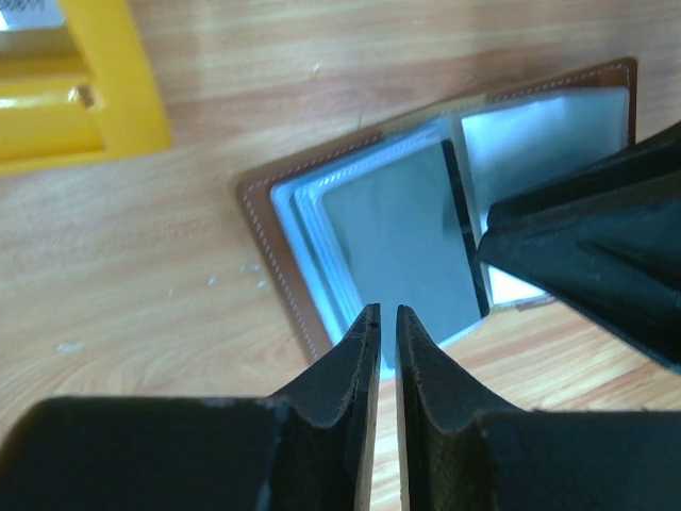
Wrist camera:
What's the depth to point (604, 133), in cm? 16.8 centimetres
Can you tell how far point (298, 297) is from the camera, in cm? 18.9 centimetres
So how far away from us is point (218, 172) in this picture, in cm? 16.3 centimetres
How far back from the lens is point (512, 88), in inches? 7.1 inches
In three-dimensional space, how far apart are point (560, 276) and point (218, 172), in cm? 12.4 centimetres
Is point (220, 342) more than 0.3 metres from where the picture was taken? Nope
